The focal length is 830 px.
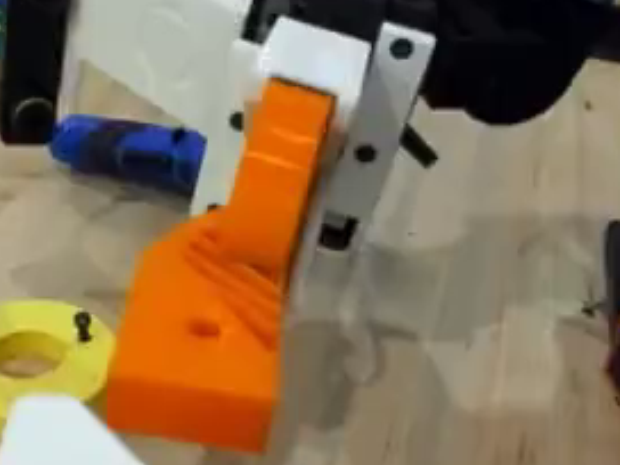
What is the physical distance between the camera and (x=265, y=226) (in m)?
0.220

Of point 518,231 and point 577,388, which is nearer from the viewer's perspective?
point 577,388

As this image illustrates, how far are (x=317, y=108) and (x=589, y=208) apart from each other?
17.84 inches

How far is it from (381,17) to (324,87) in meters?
0.056

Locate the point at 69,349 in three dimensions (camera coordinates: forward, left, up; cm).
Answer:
(40.1, 12.0, -5.8)

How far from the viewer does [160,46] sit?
34.1 cm

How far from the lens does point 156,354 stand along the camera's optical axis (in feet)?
0.610

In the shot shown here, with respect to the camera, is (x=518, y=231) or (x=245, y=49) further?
(x=518, y=231)

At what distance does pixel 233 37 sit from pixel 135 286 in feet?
0.472

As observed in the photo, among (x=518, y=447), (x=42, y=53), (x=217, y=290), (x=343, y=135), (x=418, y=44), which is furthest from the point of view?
(x=518, y=447)

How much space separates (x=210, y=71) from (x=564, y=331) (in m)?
0.280

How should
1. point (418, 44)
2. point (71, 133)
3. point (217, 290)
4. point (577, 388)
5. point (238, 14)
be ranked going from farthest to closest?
point (71, 133) → point (577, 388) → point (238, 14) → point (418, 44) → point (217, 290)

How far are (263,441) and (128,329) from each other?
0.134 ft

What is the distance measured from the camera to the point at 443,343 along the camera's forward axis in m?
0.472

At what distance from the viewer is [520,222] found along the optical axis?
606mm

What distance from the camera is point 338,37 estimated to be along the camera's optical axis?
0.922 feet

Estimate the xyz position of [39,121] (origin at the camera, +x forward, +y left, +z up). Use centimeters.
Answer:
(39.1, 12.9, 5.3)

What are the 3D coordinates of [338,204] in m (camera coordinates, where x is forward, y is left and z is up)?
(0.320, -0.010, 0.011)

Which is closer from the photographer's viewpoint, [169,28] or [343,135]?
[343,135]

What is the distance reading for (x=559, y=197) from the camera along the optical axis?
2.128 feet

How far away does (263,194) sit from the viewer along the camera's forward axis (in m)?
0.219

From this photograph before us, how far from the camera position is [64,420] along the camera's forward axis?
0.144m

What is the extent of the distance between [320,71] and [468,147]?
472mm
